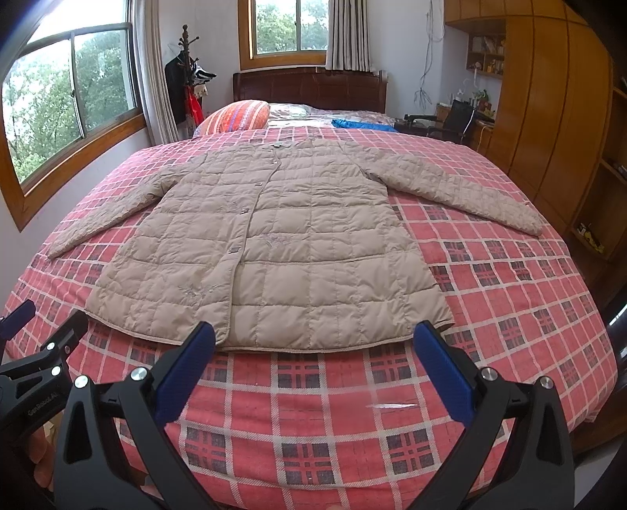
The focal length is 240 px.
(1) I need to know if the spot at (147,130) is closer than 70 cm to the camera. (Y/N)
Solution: N
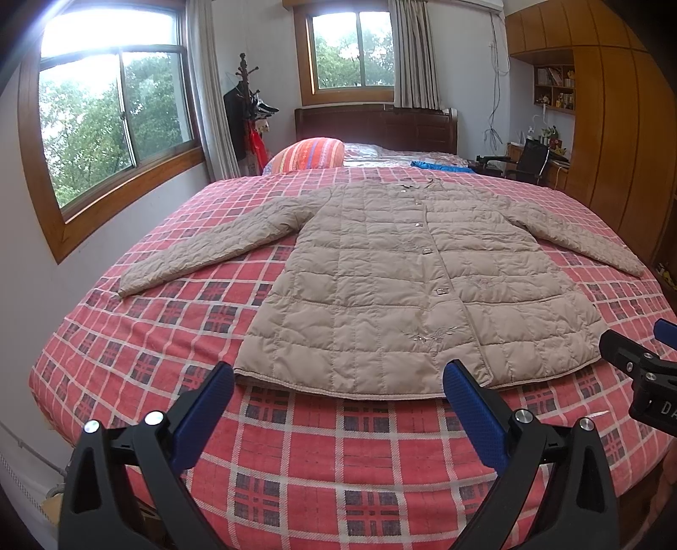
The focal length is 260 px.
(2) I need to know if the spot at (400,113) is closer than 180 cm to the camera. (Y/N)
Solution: N
